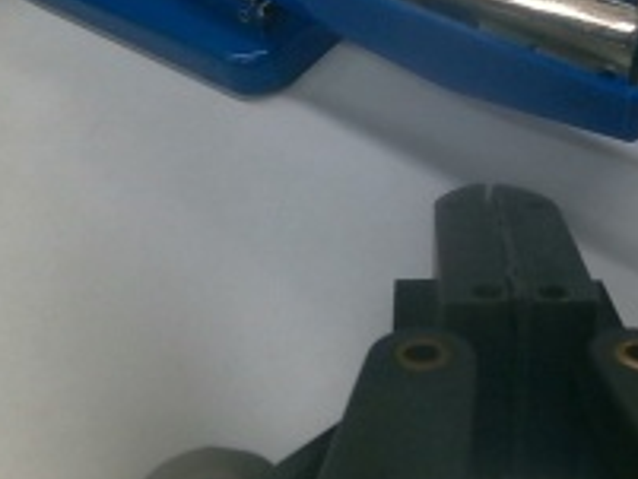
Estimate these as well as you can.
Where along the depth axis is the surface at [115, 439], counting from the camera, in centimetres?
Approx. 12.6cm
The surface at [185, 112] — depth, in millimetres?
Approx. 167mm
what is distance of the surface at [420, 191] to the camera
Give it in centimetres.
Approx. 14.0cm
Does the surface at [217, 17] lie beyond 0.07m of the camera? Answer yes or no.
Yes
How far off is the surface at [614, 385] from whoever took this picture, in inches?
Approx. 2.4in
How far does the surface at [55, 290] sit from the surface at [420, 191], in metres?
Approx. 0.075m
